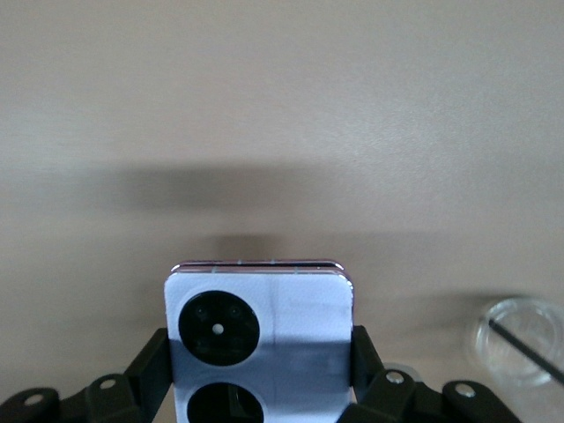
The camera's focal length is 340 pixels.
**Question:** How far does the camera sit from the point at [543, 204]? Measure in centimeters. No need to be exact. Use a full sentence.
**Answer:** The camera sees the point at [543, 204] at a depth of 22 cm.

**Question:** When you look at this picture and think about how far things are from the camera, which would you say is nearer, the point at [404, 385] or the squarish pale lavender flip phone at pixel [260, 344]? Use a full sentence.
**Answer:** Comparing the point at [404, 385] and the squarish pale lavender flip phone at pixel [260, 344], the smaller distance from the camera belongs to the point at [404, 385].

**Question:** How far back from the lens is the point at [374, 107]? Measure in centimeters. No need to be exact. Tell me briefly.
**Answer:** The depth of the point at [374, 107] is 21 cm.

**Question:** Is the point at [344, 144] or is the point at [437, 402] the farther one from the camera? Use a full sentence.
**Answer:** In terms of distance to the camera, between the point at [344, 144] and the point at [437, 402] the larger belongs to the point at [344, 144].

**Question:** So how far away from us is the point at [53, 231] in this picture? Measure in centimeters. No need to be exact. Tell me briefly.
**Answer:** The point at [53, 231] sits 23 cm from the camera.

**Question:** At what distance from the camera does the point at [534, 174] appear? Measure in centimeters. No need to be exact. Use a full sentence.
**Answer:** Relative to the camera, the point at [534, 174] sits at a depth of 21 cm.

